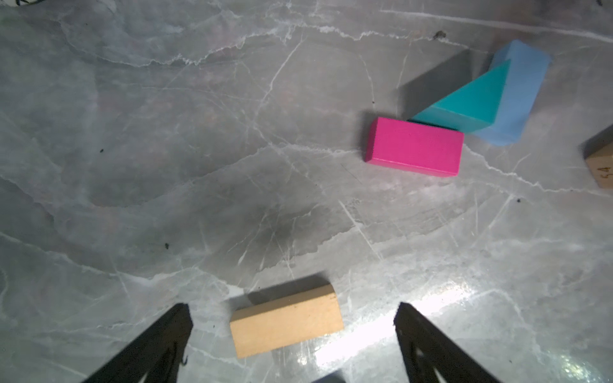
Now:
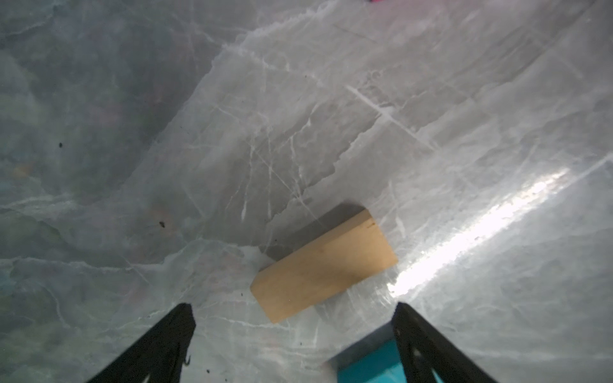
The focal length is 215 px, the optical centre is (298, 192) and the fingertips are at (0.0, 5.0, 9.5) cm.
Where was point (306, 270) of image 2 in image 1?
[278, 319]
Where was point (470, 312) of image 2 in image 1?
[380, 379]
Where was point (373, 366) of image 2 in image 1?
out of view
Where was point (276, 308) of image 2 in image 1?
[246, 345]
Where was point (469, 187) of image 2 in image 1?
[395, 289]
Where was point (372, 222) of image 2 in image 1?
[334, 296]
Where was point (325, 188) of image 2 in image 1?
[307, 260]
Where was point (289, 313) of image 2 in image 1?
[254, 352]
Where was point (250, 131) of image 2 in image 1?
[268, 203]
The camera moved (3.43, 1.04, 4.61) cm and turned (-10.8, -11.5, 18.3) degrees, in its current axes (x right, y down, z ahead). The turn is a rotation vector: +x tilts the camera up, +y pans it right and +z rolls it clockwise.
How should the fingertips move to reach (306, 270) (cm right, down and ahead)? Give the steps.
Match in image 1: (278, 319)
Lens distortion: small
With the camera's turn undone = (278, 319) rotated by (10.8, 11.5, -18.3) degrees = (353, 265)
Shift in x = 353 - 306 = 47 px
Pixels from centre = 353 - 298 = 55 px
Depth = (focal length × move right - pixels from centre × move ahead) / shift = (215 × 3.43 - 55 × 4.61) / 47 = (737.45 - 253.55) / 47 = 483.9 / 47 = 10.3 cm
Right of the camera ≈ 0.4 cm
Down from the camera ≈ 3.5 cm
From the fingertips = (right, down, depth) - fingertips = (0.4, 3.5, 10.3) - (0.0, 5.0, 9.5) = (0.4, -1.5, 0.8) cm
Would the fingertips close on that exact spot? maybe
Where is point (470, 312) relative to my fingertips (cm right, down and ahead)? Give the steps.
Match in image 1: (380, 379)
Lens distortion: small, but non-square pixels can throw off triangulation
Depth ≈ 11.4 cm
Right of the camera ≈ 9.2 cm
Down from the camera ≈ 6.0 cm
From the fingertips = (right, down, depth) - fingertips = (9.2, 6.0, 11.4) - (0.0, 5.0, 9.5) = (9.2, 1.0, 1.9) cm
Would the fingertips close on that exact spot? no
